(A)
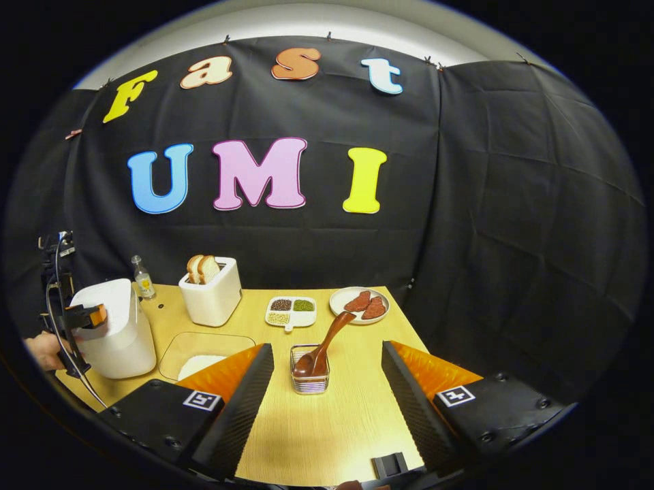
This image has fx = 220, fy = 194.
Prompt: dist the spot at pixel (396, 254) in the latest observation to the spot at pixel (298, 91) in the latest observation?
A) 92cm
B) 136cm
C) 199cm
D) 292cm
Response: A)

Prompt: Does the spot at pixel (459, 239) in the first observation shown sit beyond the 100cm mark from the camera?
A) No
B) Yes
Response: A)

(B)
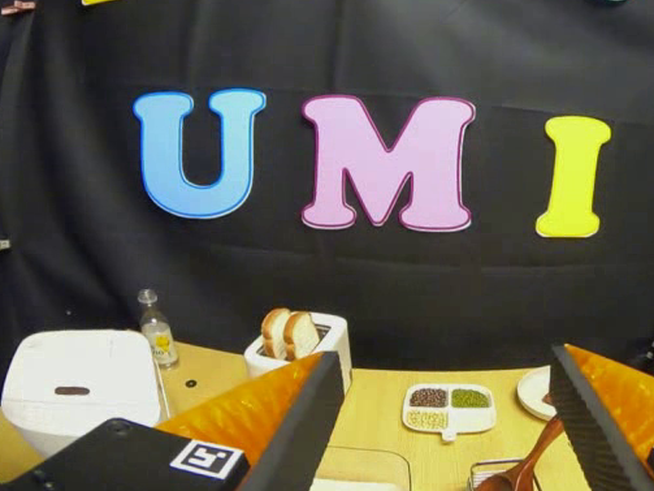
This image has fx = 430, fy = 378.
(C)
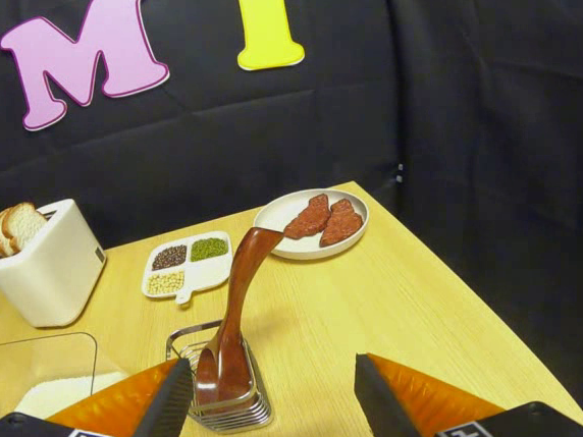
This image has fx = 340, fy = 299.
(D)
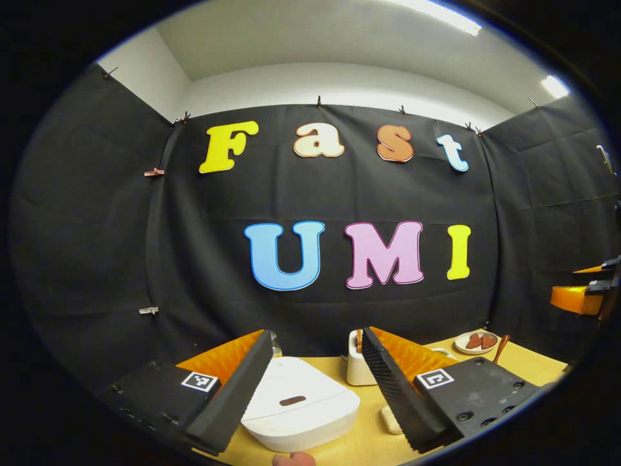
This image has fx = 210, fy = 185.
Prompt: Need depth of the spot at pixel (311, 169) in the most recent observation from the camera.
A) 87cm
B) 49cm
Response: A)

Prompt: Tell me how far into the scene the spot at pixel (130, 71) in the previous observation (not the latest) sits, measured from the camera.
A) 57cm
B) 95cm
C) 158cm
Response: A)

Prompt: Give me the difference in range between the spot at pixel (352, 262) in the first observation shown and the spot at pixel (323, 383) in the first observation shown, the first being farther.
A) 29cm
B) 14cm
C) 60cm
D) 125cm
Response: C)

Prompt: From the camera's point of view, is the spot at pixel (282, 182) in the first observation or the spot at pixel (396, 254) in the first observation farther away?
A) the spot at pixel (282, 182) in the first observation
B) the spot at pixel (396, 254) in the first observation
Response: B)

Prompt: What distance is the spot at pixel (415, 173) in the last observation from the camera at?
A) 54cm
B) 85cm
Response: B)

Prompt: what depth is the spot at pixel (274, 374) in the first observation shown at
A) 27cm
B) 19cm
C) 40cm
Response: C)

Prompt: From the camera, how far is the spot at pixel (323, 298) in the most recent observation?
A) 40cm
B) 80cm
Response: B)

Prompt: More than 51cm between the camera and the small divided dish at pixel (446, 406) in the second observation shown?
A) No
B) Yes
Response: B)

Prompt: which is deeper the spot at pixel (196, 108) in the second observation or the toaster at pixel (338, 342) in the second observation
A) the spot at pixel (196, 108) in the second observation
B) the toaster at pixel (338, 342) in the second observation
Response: A)

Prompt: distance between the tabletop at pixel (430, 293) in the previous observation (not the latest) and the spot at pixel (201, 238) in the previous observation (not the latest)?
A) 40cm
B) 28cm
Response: A)

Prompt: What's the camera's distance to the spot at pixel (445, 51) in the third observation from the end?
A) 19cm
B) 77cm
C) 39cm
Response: B)

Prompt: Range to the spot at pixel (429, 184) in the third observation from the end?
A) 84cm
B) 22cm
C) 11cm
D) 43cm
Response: A)

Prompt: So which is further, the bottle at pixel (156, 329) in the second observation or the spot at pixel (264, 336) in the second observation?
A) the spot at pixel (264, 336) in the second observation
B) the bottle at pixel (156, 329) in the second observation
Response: B)

